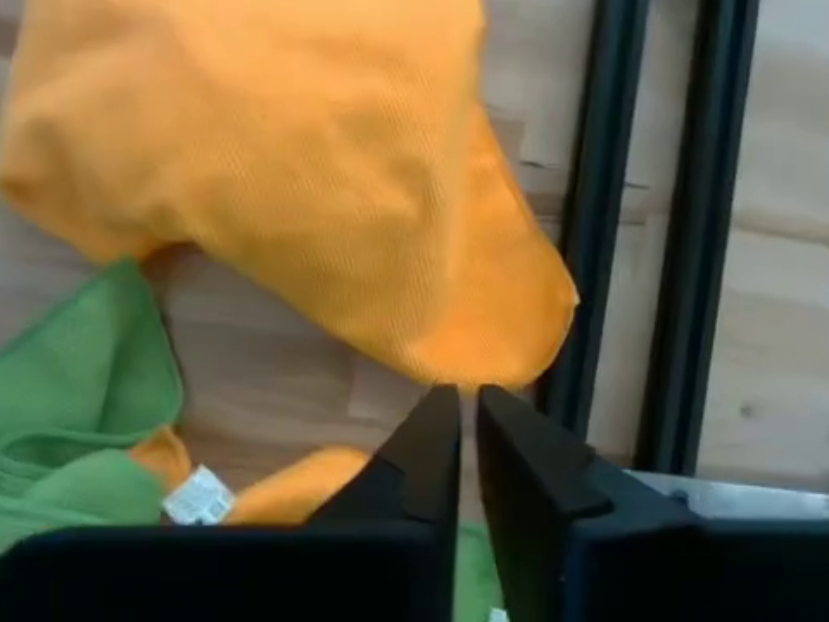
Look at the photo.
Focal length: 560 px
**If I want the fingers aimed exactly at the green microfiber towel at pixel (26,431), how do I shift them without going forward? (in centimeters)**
16.6 cm to the left and 6.5 cm down

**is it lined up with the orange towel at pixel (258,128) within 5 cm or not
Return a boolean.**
false

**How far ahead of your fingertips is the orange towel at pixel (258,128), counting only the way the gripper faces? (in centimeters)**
12.1 cm

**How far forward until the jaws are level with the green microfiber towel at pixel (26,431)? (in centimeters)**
9.2 cm

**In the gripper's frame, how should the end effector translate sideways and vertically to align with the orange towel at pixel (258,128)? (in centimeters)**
7.0 cm to the left and 4.7 cm up

